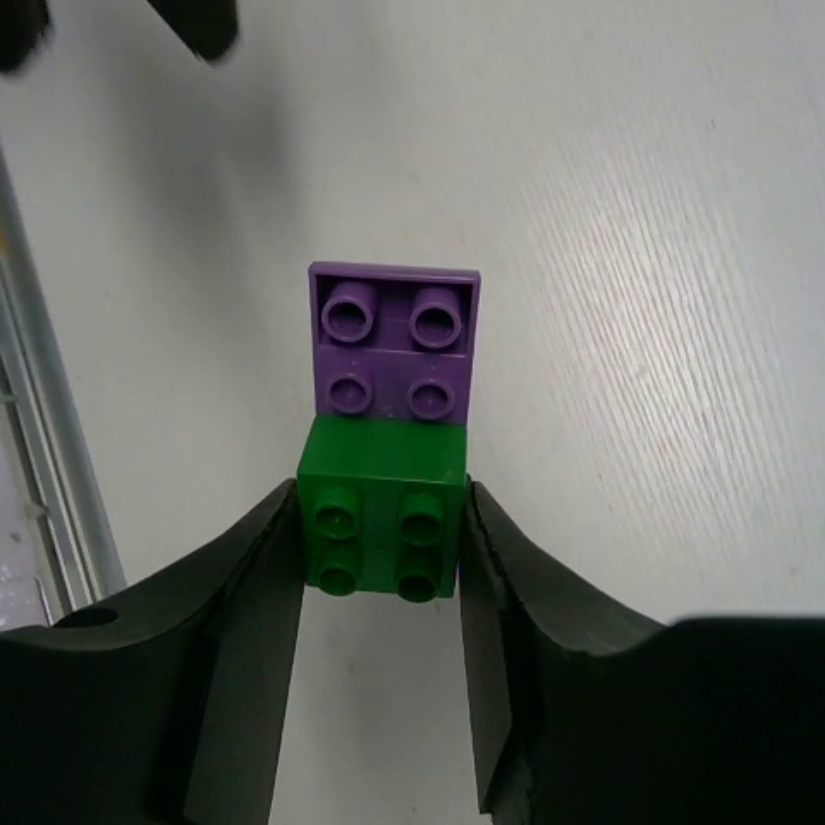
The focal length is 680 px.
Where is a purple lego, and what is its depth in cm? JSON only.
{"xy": [396, 327], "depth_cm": 13.1}
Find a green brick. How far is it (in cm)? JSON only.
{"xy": [380, 482], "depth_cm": 12.3}
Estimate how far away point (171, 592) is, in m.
0.085
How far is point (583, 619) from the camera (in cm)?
7.6
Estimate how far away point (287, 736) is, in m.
0.335
